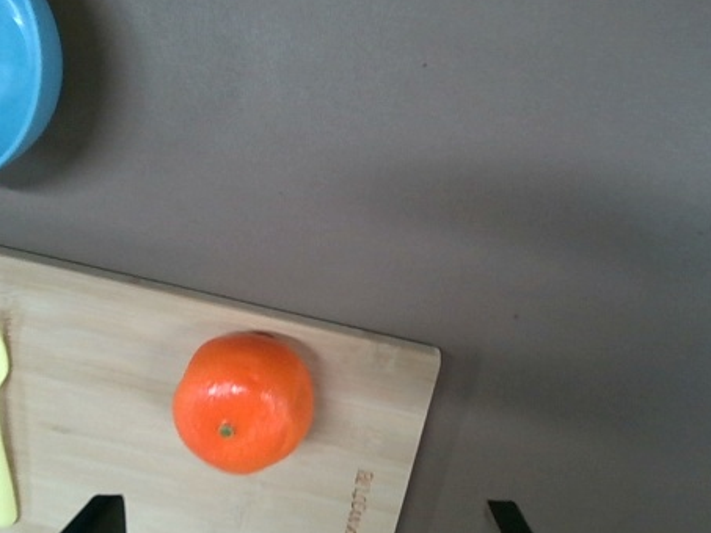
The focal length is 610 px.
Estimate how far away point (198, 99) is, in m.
0.333
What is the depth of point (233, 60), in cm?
32.5
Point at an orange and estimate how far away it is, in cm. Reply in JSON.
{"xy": [242, 405], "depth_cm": 30.6}
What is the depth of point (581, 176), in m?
0.324
